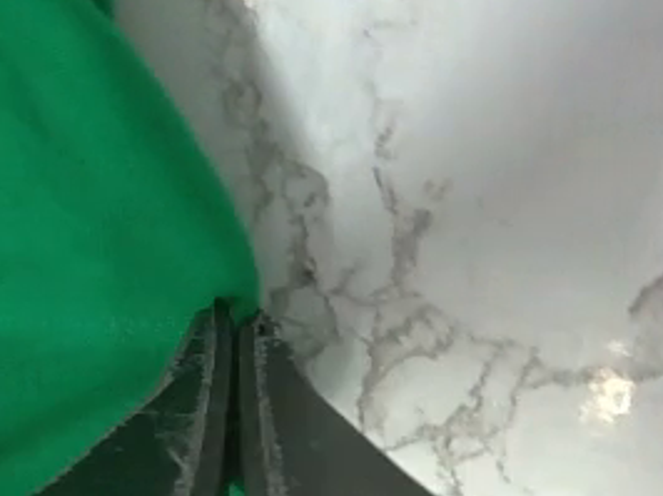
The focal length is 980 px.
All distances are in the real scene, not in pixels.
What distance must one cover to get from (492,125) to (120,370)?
2.74 inches

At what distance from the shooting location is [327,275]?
0.16m

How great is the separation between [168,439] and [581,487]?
0.291ft

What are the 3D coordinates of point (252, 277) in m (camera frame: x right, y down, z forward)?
(-0.012, 0.004, 0.149)

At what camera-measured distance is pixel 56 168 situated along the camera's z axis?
0.466 ft

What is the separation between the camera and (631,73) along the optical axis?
132 millimetres

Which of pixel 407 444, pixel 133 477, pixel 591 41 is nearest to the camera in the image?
pixel 133 477

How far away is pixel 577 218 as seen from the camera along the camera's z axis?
0.14 m

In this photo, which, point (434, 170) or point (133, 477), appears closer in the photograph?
point (133, 477)

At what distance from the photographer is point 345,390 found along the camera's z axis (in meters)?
0.16

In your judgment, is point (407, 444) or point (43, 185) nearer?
point (43, 185)

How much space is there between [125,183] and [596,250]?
0.07m

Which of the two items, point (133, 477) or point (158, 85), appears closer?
point (133, 477)

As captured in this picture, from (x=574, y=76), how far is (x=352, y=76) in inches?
1.21

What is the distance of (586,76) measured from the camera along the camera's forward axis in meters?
0.13

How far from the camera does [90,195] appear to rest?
14.3 centimetres

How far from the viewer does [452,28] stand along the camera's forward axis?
0.14 metres

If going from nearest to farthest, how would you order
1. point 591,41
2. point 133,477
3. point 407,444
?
point 133,477 < point 591,41 < point 407,444

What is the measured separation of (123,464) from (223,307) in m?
0.06

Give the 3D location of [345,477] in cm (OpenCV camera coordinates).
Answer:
(0.1, 2.0, 8.6)

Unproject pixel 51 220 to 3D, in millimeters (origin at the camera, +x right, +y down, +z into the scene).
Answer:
(-43, -4, 146)

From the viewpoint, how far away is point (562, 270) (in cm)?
14.6

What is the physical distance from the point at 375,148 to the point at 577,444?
0.06 m
